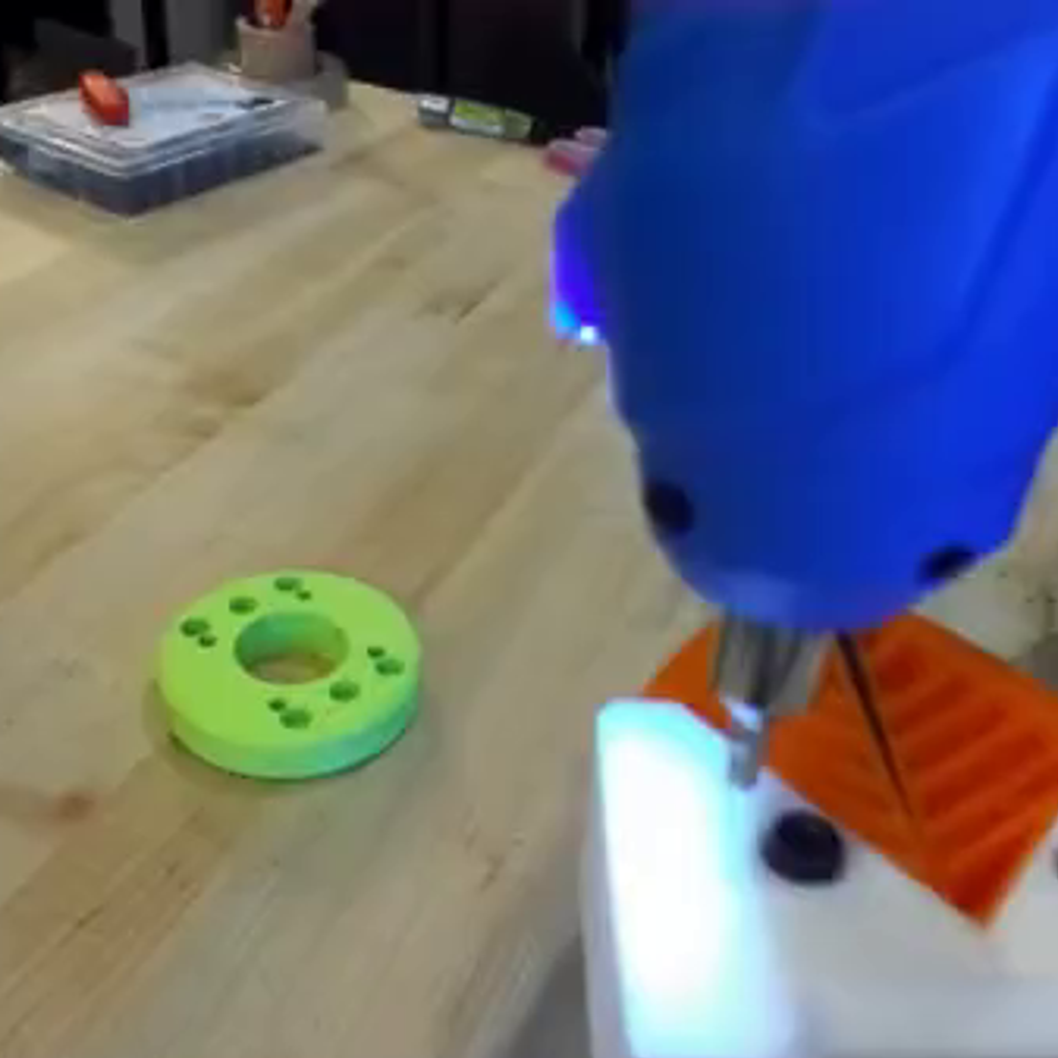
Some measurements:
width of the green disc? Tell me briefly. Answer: The width across the green disc works out to 8.4 centimetres.
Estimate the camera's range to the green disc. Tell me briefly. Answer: The distance between the lens and the green disc is 40.6 centimetres.
